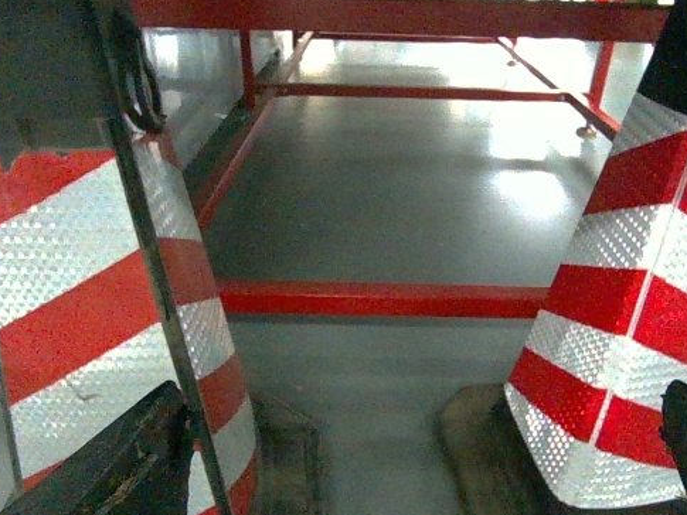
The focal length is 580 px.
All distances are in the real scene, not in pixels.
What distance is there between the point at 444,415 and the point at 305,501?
0.826 feet

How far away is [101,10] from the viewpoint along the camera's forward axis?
37.0 cm

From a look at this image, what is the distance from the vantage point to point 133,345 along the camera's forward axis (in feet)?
1.432

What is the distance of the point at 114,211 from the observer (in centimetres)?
40.0

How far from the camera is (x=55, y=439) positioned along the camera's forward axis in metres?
0.460

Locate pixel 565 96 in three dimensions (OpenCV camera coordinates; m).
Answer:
(0.777, -0.563, 1.975)

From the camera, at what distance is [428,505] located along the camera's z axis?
695 mm

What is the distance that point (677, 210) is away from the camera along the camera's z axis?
0.466 metres

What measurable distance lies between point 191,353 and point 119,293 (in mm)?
76

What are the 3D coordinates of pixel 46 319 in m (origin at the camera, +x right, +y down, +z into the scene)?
(-0.215, 0.045, 0.425)

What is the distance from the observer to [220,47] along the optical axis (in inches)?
67.33

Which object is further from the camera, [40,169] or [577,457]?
[577,457]

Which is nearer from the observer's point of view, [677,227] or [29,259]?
[29,259]

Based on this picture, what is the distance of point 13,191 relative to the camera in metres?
0.392

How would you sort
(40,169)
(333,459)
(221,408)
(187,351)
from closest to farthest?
(40,169) < (187,351) < (221,408) < (333,459)

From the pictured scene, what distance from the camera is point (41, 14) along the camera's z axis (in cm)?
35.7

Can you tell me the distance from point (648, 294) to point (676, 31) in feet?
0.738

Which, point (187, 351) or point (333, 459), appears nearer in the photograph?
point (187, 351)

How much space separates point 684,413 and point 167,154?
434 millimetres

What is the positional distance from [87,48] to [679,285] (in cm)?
49.6

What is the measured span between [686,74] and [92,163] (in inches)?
17.96

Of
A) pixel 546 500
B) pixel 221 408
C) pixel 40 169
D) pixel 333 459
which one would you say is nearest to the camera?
pixel 40 169

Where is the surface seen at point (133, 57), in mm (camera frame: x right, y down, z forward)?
(-144, -139, 409)
